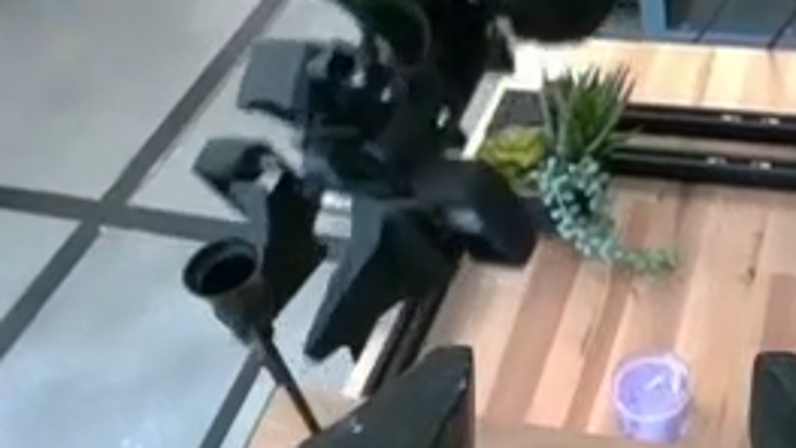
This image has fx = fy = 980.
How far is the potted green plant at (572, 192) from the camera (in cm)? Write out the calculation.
Real size ≈ 13.7 cm
Endpoints: (545, 80), (588, 254)
Apparent size = √((588 - 545)² + (254 - 80)²) = 179 px
Depth = focal length × real size / apparent size = 980 × 13.7 / 179 = 75.0 cm
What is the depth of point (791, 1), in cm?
233.2
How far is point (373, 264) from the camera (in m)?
0.444
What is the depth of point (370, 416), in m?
0.087
